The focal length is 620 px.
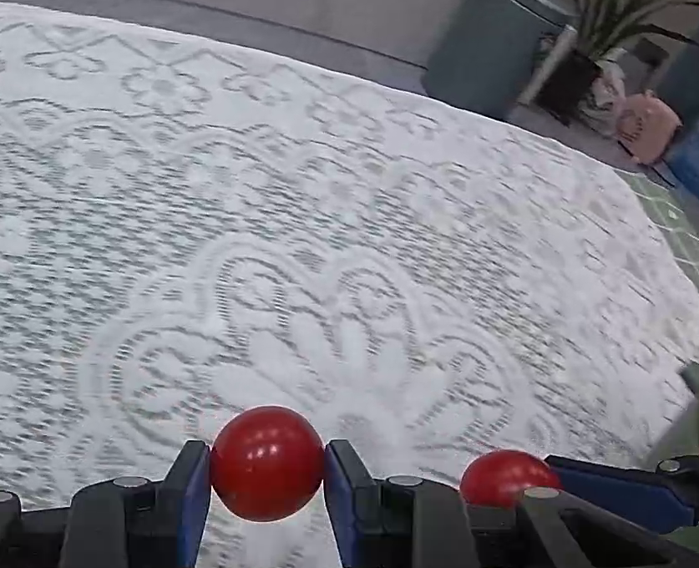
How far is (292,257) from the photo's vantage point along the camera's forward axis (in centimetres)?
33.3

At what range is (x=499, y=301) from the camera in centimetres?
39.5

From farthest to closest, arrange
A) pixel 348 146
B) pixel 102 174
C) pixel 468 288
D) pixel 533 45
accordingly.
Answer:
pixel 533 45
pixel 348 146
pixel 468 288
pixel 102 174

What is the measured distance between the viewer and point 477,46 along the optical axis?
1483mm

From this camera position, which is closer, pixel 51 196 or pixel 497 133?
pixel 51 196

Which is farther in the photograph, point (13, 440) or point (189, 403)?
point (189, 403)

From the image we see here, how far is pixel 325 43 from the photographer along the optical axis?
61.08 inches

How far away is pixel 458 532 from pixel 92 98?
35.6 centimetres

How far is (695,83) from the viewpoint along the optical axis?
2240 mm

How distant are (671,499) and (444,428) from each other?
0.150m

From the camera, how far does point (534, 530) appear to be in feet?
0.287

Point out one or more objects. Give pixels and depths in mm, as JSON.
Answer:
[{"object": "round red cherry tomato", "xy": [268, 464], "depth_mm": 143}]

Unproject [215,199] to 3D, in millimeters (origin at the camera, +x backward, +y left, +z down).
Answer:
(-340, 74, -48)

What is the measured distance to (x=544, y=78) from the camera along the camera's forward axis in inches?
72.03

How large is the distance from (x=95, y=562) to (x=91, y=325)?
19.7 cm

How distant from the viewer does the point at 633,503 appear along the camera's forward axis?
0.173 metres

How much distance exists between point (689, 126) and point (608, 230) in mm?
2157

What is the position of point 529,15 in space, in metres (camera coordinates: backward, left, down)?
(-1.365, -0.445, -0.642)
